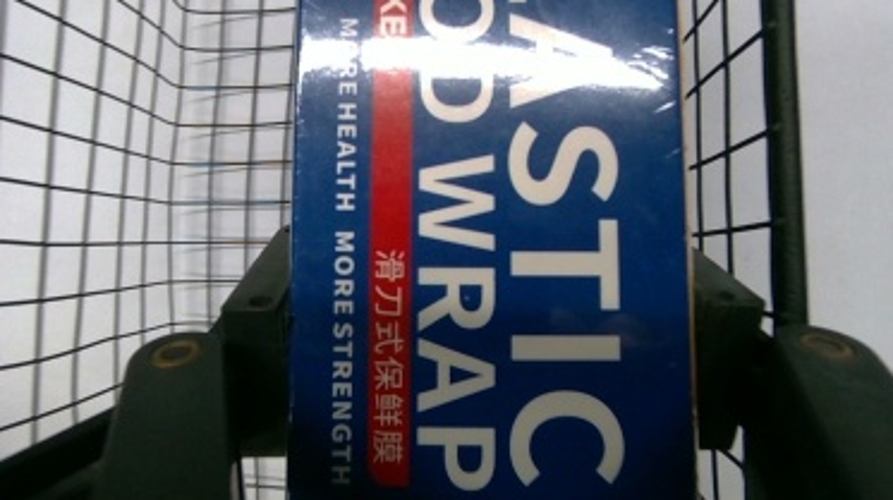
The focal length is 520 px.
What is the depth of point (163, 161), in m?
0.179
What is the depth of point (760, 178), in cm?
14.4
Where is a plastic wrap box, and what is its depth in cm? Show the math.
Pixel: (489, 226)
Opposite edges: (293, 215), (683, 215)
Size in pixels = 683 - 293 = 390 px
Actual size ≈ 4.3 cm
Distance = focal length * actual size / size in pixels = 520 * 4.3 / 390 = 5.7 cm
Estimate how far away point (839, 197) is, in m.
0.140
